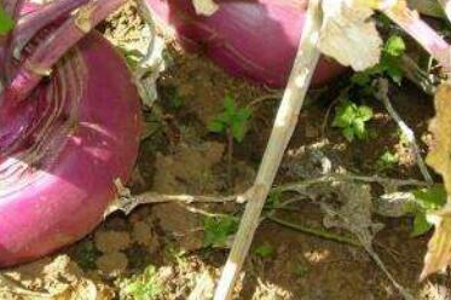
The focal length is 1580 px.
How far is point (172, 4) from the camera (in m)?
0.905
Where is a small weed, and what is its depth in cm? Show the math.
Position in the image: (231, 120)
Opposite edges: (207, 128), (252, 113)
Size in pixels = √((252 − 207)² + (128 − 113)²) = 47 px
Actual size ≈ 2.7 cm
Distance = focal length × actual size ÷ size in pixels = 1580 × 2.7 ÷ 47 = 90.8 cm
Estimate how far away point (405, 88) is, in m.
0.951
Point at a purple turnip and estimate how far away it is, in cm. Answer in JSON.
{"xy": [23, 163], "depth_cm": 79.7}
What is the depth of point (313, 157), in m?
0.908
